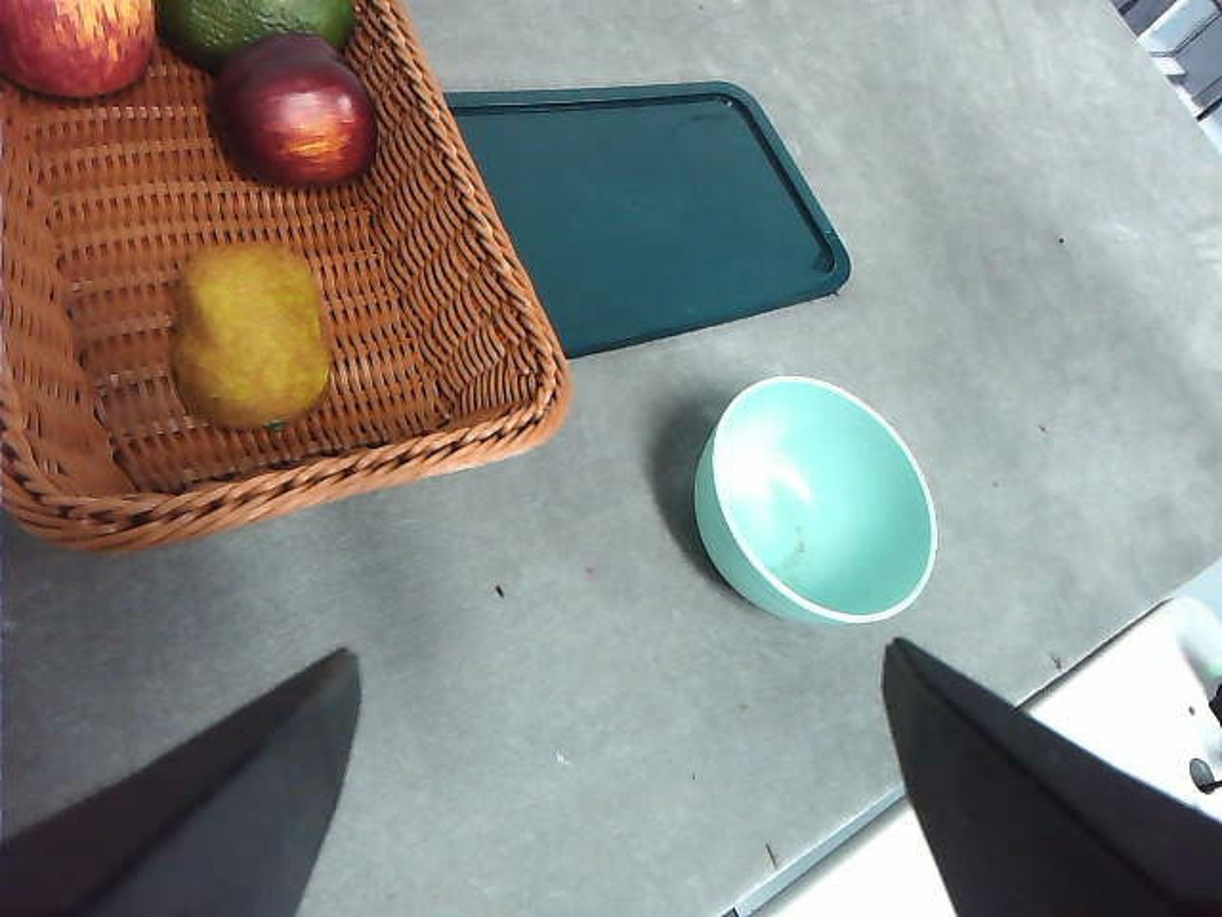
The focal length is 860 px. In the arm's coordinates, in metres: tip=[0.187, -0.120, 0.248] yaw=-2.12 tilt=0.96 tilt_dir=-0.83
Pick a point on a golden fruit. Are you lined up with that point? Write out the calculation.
Golden fruit: pixel (251, 335)
Where the gripper would land if lowered straight down: (388, 866)
Offset right in the image ≈ -0.081 m
Offset up in the image ≈ 0.159 m
Image right, in the arm's axes = (cos(yaw), sin(yaw)) = (cos(-2.12), sin(-2.12)) = (-0.522, -0.853)
Image up, in the arm's axes = (-sin(yaw), cos(yaw)) = (0.853, -0.522)
Move = offset right * image right + offset up * image up = -0.081 * (-0.522, -0.853) + 0.159 * (0.853, -0.522) = (0.178, -0.014) m
Target = tip + move = (0.187, -0.120) + (0.178, -0.014) = (0.365, -0.134) m
Length of the move = sqrt(0.178^2 + (-0.014)^2) = 0.179 m
Lined up (within 0.02 m)? 0.179 >= 0.02, so no
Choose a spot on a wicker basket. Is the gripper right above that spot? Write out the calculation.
Wicker basket: pixel (480, 268)
Where the gripper would land if lowered straight down: (388, 866)
Offset right in the image ≈ -0.004 m
Offset up in the image ≈ 0.223 m
Image right, in the arm's axes = (cos(yaw), sin(yaw)) = (cos(-2.12), sin(-2.12)) = (-0.522, -0.853)
Image up, in the arm's axes = (-sin(yaw), cos(yaw)) = (0.853, -0.522)
Move = offset right * image right + offset up * image up = -0.004 * (-0.522, -0.853) + 0.223 * (0.853, -0.522) = (0.192, -0.113) m
Target = tip + move = (0.187, -0.120) + (0.192, -0.113) = (0.379, -0.233) m
Length of the move = sqrt(0.192^2 + (-0.113)^2) = 0.223 m
Lined up (within 0.02 m)? 0.223 >= 0.02, so no
